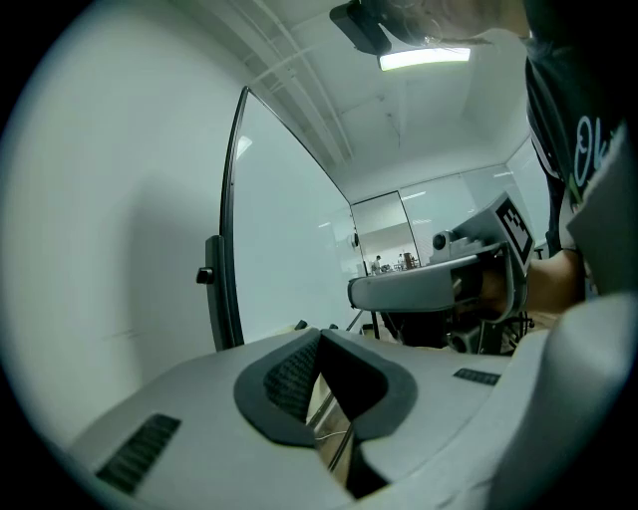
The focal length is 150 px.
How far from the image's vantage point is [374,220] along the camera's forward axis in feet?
8.549

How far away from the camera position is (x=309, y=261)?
1.541 ft

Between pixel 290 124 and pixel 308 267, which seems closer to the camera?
pixel 308 267

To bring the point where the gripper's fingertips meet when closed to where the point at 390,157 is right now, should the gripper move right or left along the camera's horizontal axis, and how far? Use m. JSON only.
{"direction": "right", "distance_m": 1.350}

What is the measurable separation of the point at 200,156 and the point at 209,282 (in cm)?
73.6

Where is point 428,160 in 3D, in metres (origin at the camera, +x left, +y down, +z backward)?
(-1.990, -1.688, -2.129)

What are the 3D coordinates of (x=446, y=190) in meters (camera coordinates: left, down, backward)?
(-2.182, -1.075, -2.018)

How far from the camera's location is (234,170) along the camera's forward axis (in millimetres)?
239

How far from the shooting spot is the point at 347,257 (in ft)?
3.030

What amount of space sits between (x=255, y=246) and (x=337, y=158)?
9.592 feet

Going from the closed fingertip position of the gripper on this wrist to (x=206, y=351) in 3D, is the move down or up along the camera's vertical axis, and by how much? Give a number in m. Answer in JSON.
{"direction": "down", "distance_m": 0.308}

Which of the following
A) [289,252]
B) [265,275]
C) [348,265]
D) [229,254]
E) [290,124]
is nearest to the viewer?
[229,254]

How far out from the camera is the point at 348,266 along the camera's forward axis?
890mm

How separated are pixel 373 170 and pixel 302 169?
2.594 m

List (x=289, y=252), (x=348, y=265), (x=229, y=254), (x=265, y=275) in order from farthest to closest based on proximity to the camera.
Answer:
(x=348, y=265)
(x=289, y=252)
(x=265, y=275)
(x=229, y=254)

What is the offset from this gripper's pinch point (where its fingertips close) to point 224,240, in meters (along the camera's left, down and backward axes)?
(0.145, -0.072, -0.089)

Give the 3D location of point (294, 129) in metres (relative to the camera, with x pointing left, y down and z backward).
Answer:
(0.337, -1.716, -1.731)

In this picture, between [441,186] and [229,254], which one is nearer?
[229,254]

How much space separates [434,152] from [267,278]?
3.434 metres

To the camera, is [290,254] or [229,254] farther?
[290,254]

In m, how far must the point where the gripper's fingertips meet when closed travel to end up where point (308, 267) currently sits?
0.347

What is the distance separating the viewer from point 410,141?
2.245m

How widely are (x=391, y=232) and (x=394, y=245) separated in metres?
0.234

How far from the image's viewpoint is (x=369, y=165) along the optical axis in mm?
2596

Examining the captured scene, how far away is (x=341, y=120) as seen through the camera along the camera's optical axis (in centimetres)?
197.1

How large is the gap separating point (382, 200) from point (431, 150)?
4.617 feet

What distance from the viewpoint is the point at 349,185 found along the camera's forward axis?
2754 millimetres
